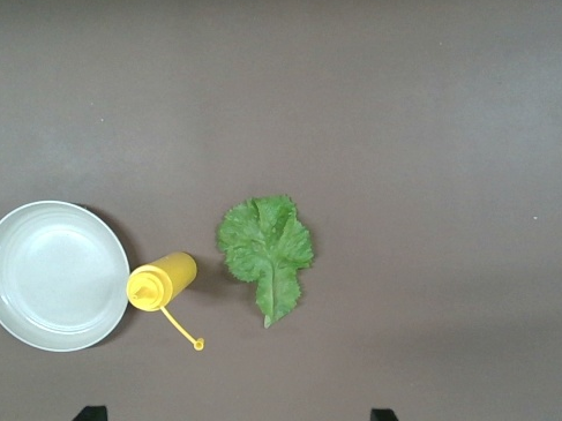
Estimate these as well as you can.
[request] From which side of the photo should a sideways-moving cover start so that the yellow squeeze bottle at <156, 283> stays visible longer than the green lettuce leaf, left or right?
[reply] Right.
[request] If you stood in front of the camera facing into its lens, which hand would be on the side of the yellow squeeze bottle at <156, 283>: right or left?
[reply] Right.
